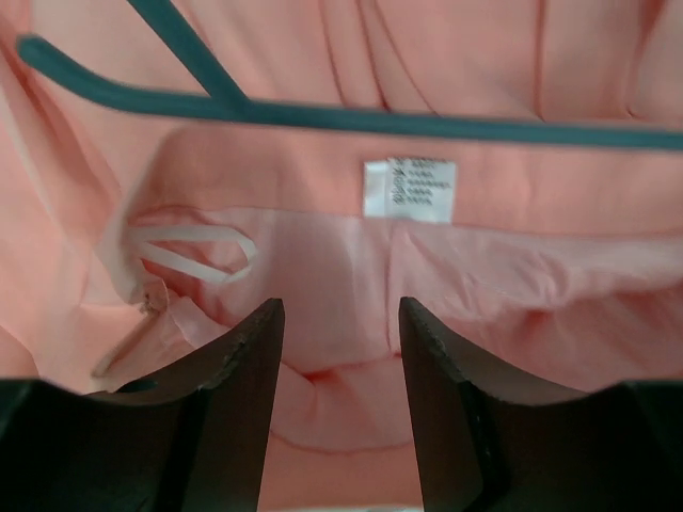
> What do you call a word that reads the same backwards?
A palindrome
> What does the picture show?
A dark two-fingered gripper is in front of a pink fabric garment with a small white printed tag and a white ribbon loop, with a teal bar crossing above.
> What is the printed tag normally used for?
It gives information about the garment, such as how to wash and care for it.
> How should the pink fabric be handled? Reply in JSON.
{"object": "pink fabric", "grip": "gently pinch a fold", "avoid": "pulling on the tag or ribbon loop"}
> Robot self-check: advance 0.15 m in gripper direction; still short of the point at [512, 64]? Return a boolean.
False
> In gripper-forward terms, how far away is the white label at [409, 189] from the tips, in meters? Round it. Number only.
0.07
